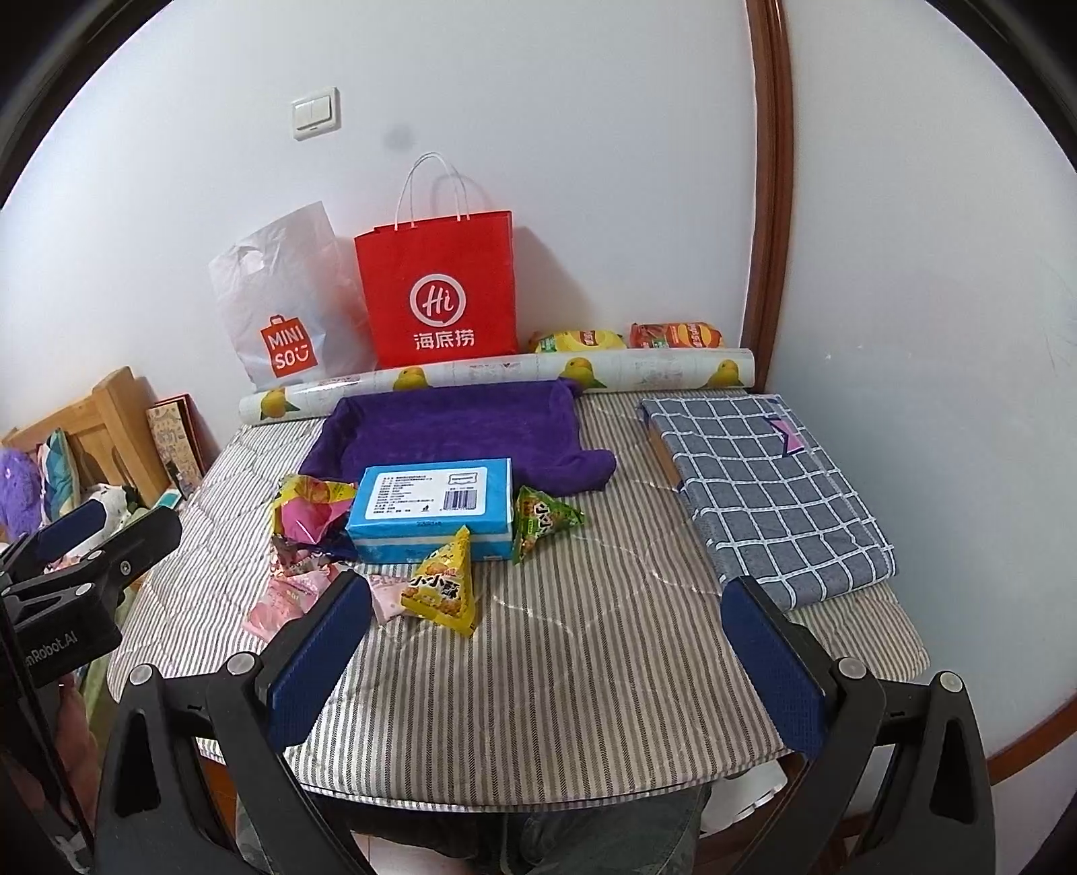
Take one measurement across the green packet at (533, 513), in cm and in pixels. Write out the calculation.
Physical span ≈ 5.1 cm
Edges: (519, 489), (546, 535)
Span in pixels = √((546 − 519)² + (535 − 489)²) = 53 px
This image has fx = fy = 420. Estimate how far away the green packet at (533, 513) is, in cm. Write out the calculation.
Depth = focal length × physical span / span in pixels = 420 × 5.1 / 53 = 40.4 cm
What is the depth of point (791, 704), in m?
0.066
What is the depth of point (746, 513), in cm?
38.7
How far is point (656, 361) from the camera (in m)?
0.611
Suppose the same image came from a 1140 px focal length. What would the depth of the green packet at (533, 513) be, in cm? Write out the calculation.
Depth = focal length × physical span / span in pixels = 1140 × 5.1 / 53 = 109.7 cm
